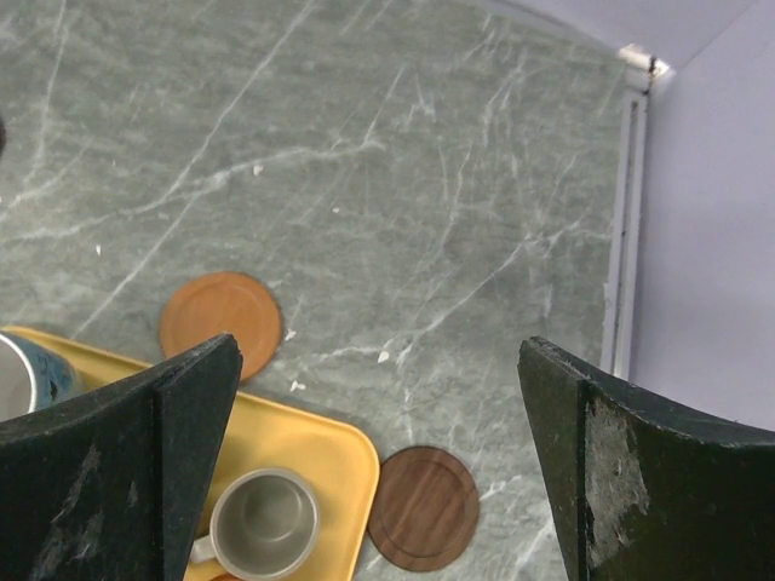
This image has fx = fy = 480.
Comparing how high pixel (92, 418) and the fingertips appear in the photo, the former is lower.
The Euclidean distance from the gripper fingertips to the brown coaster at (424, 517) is 269 millimetres.
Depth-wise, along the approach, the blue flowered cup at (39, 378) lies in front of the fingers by 40 millimetres.
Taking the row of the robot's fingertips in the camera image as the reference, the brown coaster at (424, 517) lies below it.
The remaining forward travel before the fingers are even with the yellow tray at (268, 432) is 61 millimetres.
